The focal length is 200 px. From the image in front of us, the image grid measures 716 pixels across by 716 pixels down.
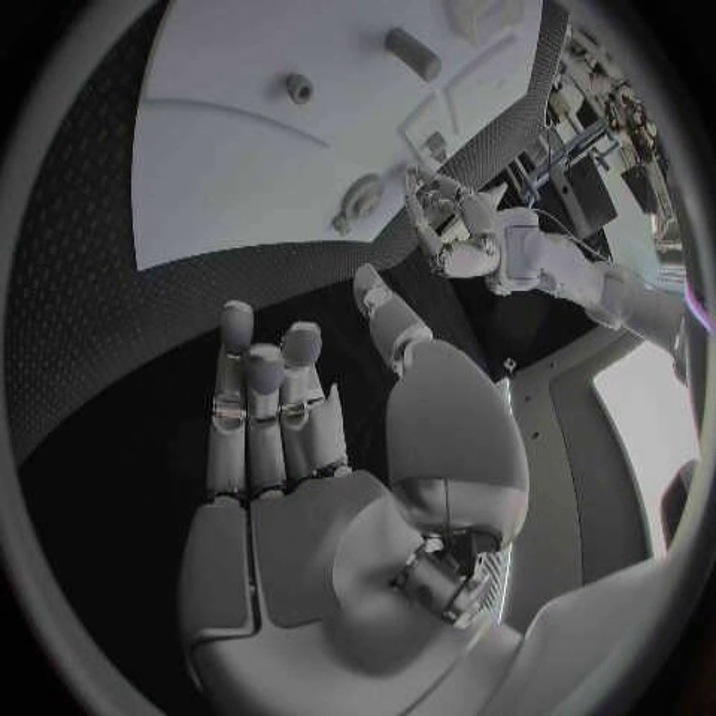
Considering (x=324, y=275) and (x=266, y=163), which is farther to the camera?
(x=324, y=275)

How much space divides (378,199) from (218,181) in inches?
7.81

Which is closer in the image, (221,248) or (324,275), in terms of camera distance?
(221,248)

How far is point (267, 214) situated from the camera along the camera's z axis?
0.531ft

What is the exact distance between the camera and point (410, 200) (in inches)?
8.82

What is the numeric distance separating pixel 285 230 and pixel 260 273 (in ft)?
0.216

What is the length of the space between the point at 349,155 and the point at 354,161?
0.012 metres

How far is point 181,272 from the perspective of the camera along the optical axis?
0.141 m

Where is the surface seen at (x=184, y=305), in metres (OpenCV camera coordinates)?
(-0.189, -0.047, 0.174)

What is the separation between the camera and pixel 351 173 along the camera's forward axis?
18.4 centimetres

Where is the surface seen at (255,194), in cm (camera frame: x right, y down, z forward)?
(-8.0, -10.8, 13.4)

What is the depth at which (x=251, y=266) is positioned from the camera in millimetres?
214

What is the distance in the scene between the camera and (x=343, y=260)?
392 mm

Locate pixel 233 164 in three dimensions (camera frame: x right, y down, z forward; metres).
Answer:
(-0.082, -0.106, 0.099)

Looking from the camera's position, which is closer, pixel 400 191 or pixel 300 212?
pixel 300 212

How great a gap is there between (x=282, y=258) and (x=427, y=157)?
0.777 feet

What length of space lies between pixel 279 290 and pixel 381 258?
1.111 ft

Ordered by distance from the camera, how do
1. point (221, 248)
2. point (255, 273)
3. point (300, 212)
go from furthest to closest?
point (255, 273)
point (300, 212)
point (221, 248)

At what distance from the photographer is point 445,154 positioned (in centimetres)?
20.2

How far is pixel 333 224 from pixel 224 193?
159 mm

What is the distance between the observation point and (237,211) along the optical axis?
13.5 centimetres

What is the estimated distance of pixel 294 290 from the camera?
14.12 inches

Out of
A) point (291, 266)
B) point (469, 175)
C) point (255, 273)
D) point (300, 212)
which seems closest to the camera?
point (300, 212)
